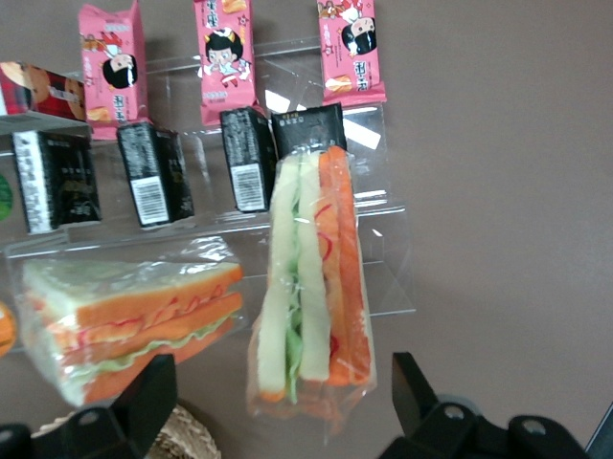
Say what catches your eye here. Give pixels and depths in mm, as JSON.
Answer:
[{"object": "sandwich", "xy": [312, 288], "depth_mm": 181}]

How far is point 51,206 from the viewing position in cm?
26.7

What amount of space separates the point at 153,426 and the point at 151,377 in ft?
0.053

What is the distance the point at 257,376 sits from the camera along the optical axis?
0.517 feet

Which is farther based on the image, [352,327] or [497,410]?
[497,410]

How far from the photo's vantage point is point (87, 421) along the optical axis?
9.4 cm

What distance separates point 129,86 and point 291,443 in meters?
0.422

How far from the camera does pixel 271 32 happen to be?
38.4cm

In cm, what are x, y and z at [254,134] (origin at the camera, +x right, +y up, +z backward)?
(-3.9, 6.6, -25.3)

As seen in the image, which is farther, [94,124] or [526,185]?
[526,185]

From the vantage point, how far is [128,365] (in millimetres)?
176

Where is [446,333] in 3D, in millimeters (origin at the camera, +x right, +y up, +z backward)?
(153, -116, -414)

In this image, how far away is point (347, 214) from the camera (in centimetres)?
20.6

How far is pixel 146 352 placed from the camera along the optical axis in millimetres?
185

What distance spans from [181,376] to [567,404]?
1.464 ft

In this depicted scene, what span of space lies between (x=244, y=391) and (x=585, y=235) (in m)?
0.419

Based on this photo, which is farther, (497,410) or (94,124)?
(497,410)

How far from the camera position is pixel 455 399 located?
422mm
